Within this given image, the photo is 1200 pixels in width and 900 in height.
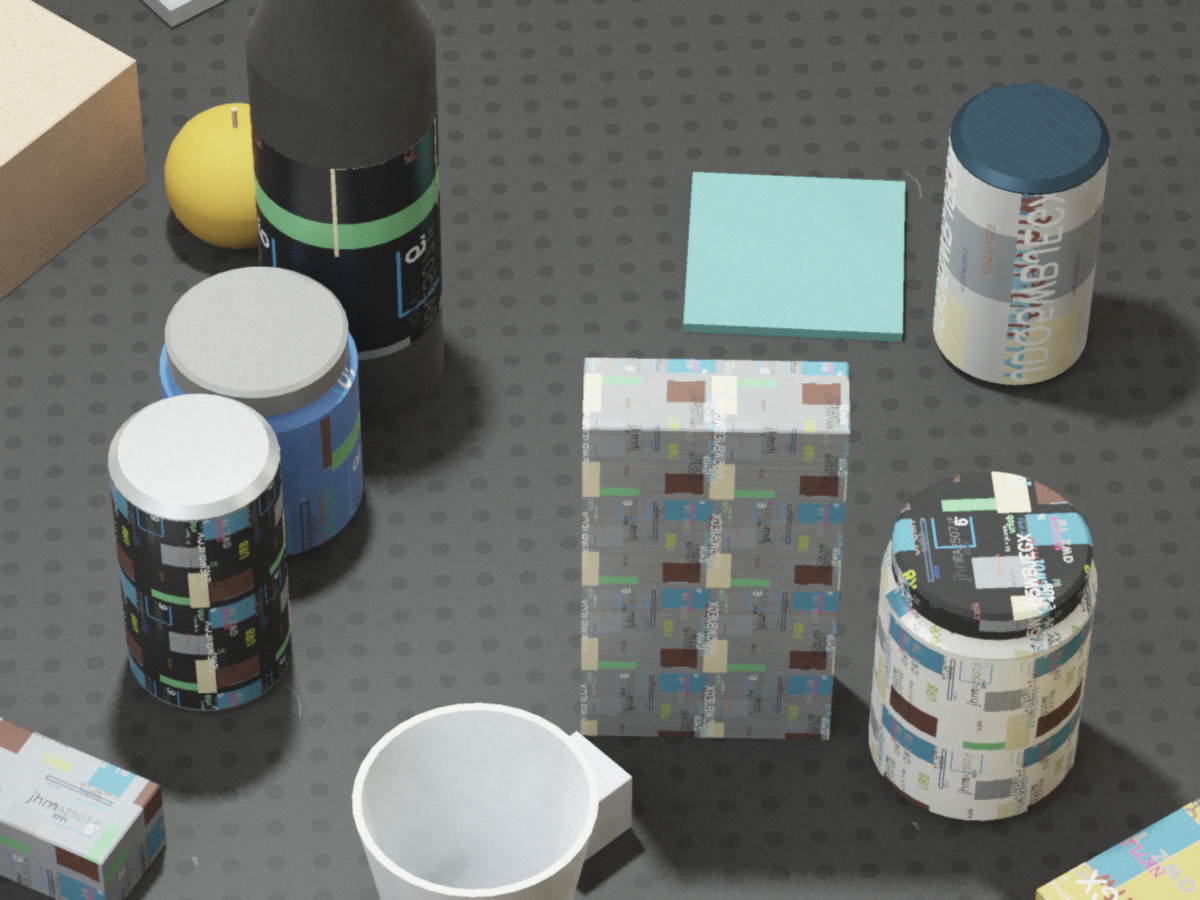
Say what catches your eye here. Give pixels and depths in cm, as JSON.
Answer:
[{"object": "can", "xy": [1020, 233], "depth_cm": 189.4}]

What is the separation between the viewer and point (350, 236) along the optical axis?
6.119 feet

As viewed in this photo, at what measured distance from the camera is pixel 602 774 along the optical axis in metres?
1.780

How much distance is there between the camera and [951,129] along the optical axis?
1902 millimetres

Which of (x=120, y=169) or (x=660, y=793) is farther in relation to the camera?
(x=120, y=169)

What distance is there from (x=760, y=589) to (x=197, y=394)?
232mm

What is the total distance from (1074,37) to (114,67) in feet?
1.468

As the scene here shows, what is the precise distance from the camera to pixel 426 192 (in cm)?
187.5

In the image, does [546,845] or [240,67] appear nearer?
[546,845]

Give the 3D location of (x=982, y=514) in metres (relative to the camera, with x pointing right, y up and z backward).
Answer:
(0.145, -0.025, -1.750)

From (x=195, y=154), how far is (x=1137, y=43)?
446mm

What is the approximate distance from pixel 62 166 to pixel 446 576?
0.855 feet

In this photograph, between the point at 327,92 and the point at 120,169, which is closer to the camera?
the point at 327,92

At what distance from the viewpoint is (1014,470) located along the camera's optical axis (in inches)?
76.10

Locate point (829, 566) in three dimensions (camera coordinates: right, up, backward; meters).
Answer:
(0.088, -0.044, -1.756)

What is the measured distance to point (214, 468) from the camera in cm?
176.5

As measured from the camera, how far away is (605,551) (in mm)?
1752

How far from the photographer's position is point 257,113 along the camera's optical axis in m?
1.842
